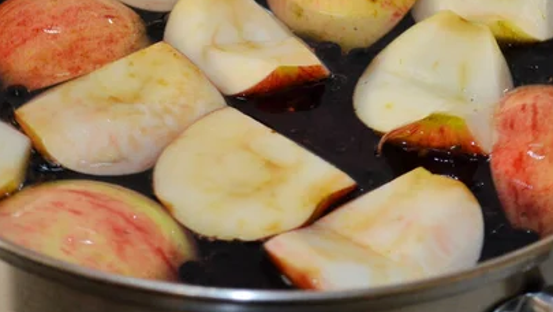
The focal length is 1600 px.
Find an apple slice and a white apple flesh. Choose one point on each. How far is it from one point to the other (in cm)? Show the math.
Apple slice: at (94, 229), depth ≈ 48.3 cm
White apple flesh: at (385, 237), depth ≈ 48.8 cm
Gap across the image ≈ 8.8 cm
Depth gap = 48.8 − 48.3 = 0.5 cm
Straight-line distance = √(gap across the image² + depth gap²) = √(8.8² + 0.5²) = 8.8 cm
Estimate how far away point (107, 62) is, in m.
0.561
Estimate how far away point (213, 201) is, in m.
0.504
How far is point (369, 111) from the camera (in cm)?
54.6
